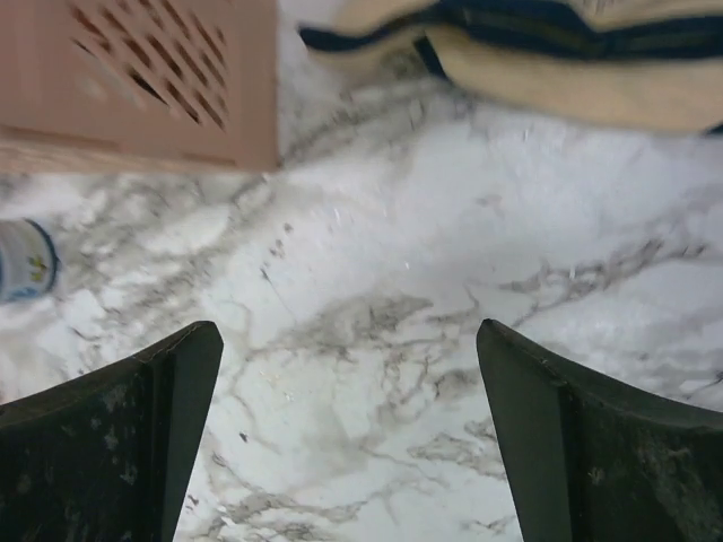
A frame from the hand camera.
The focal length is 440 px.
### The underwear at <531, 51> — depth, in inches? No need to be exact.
That's 8 in.

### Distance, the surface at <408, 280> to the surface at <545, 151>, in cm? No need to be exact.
My estimate is 10 cm.

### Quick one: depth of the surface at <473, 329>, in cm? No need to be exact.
26 cm or so.

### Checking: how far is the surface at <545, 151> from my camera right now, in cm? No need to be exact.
Depth: 23 cm.

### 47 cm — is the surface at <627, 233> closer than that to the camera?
Yes.

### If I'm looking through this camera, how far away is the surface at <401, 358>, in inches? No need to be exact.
Approximately 11 in.

